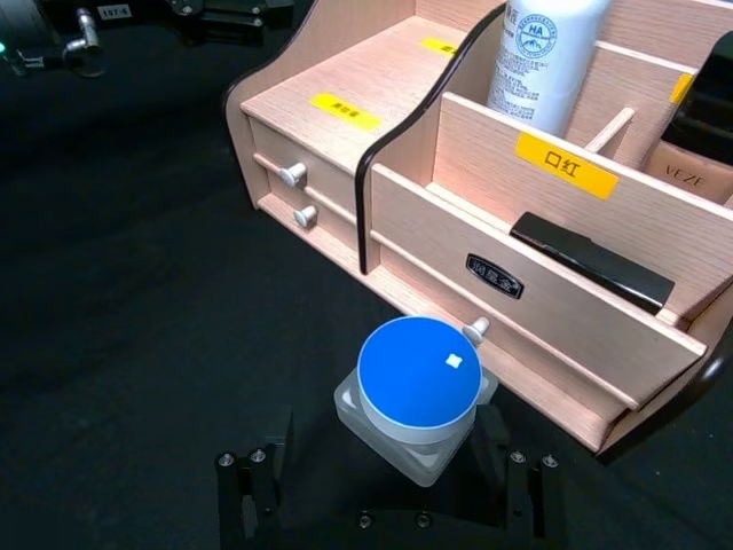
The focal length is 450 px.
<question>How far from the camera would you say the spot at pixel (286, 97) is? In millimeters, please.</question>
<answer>approximately 283 mm</answer>
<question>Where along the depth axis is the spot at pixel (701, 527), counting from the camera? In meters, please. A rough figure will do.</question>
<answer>approximately 0.20 m</answer>
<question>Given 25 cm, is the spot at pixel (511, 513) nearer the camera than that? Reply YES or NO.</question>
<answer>YES</answer>
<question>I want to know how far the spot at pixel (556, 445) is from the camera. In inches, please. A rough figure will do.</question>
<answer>approximately 9 in</answer>
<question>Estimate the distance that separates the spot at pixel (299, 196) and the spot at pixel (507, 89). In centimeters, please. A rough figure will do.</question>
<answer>approximately 15 cm</answer>
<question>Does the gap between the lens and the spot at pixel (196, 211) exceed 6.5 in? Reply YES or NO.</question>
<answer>YES</answer>
